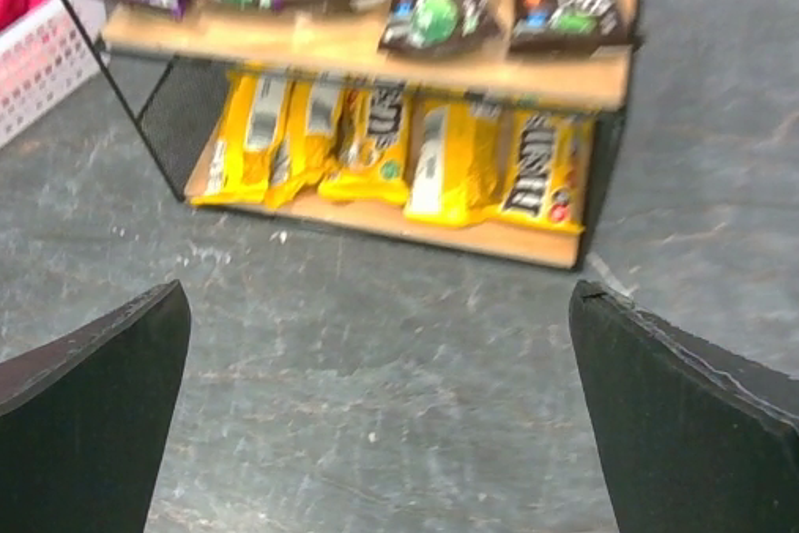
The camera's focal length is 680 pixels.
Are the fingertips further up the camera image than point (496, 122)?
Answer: No
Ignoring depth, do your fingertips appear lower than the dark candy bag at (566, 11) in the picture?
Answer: Yes
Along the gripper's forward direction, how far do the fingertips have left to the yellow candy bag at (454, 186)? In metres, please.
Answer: 0.226 metres
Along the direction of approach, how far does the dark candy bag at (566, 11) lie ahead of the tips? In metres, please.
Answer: 0.200 metres
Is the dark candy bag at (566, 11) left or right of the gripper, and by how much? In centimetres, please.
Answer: 8.8 centimetres to the right
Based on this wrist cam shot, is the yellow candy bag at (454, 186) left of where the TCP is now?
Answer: No
